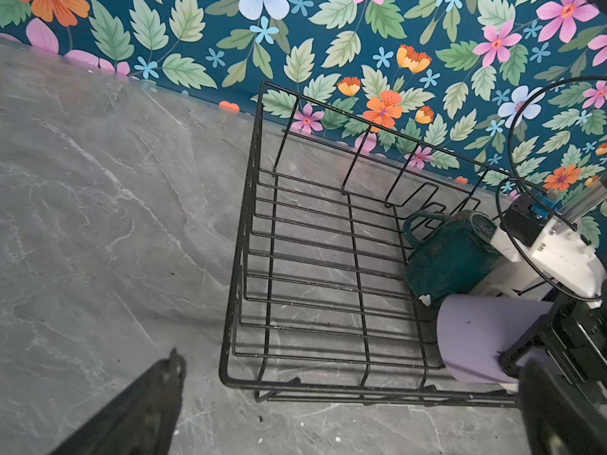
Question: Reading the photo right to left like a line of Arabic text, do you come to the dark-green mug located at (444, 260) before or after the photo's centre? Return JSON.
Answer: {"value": "before"}

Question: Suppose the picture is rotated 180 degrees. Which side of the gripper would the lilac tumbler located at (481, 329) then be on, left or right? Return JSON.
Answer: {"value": "left"}

